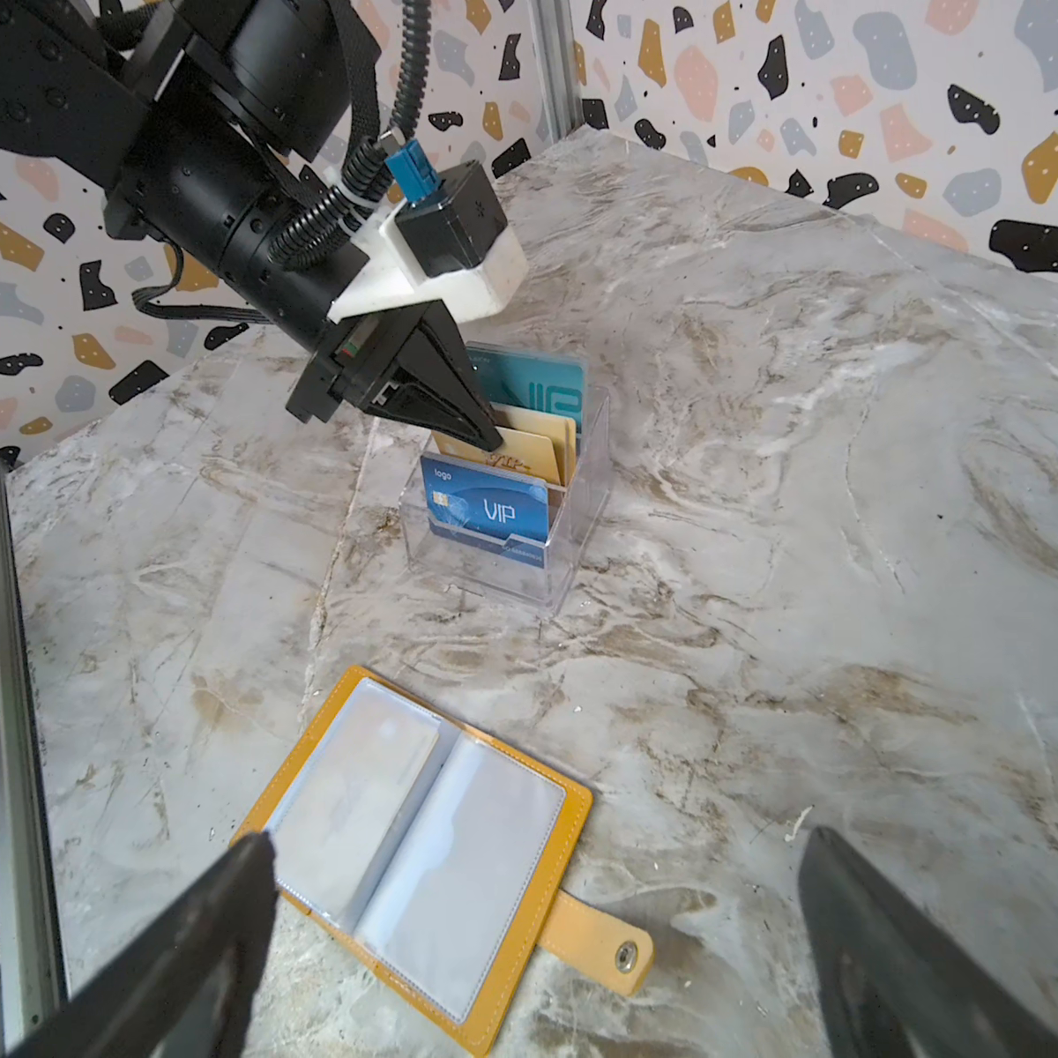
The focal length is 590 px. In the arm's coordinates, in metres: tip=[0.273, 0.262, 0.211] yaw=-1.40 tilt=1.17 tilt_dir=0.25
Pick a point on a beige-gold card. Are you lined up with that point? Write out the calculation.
Beige-gold card: pixel (543, 448)
Spot straight below the gripper: (619, 971)
Offset right in the image ≈ -0.019 m
Offset up in the image ≈ 0.230 m
Image right, in the arm's axes = (cos(yaw), sin(yaw)) = (cos(-1.40), sin(-1.40)) = (0.170, -0.985)
Image up, in the arm's axes = (-sin(yaw), cos(yaw)) = (0.985, 0.170)
Move = offset right × image right + offset up × image up = -0.019 × (0.170, -0.985) + 0.230 × (0.985, 0.170) = (0.223, 0.058) m
Target = tip + move = (0.273, 0.262) + (0.223, 0.058) = (0.496, 0.320) m
Distance to move = √(0.223² + 0.058²) = 0.230 m
Lined up (within 0.02 m)? 0.230 ≥ 0.02, so no
